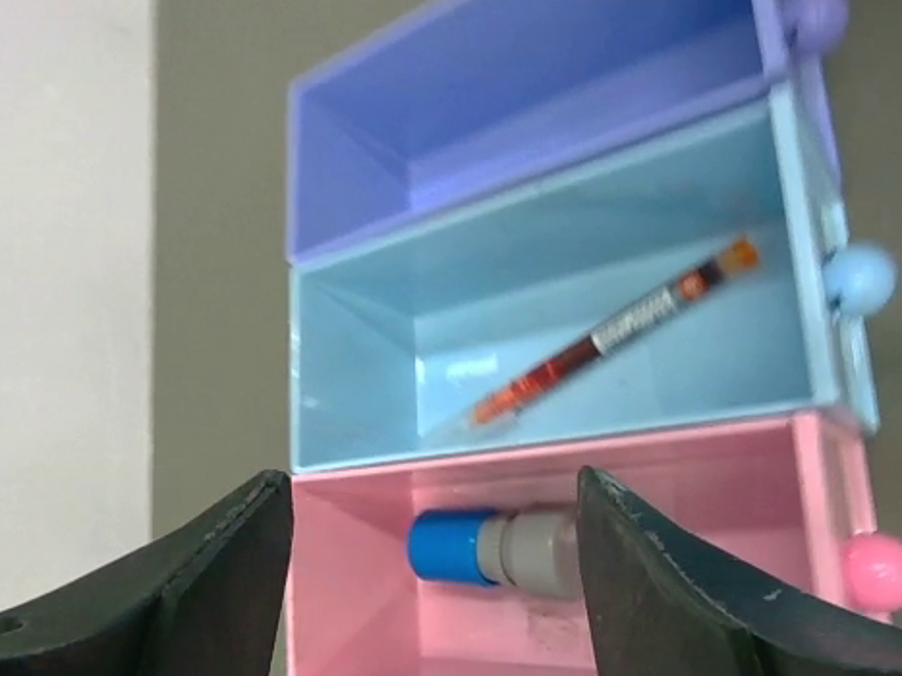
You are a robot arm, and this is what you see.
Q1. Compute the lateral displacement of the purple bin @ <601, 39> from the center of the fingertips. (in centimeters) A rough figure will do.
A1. 6 cm to the right

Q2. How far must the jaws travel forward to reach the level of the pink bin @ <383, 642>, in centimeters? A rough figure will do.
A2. approximately 3 cm

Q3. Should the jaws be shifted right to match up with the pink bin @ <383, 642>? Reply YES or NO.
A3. NO

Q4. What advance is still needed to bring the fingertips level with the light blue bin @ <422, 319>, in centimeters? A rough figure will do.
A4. approximately 15 cm

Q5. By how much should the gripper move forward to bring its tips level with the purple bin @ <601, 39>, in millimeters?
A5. approximately 182 mm

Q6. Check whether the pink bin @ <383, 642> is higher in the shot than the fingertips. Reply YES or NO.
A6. NO

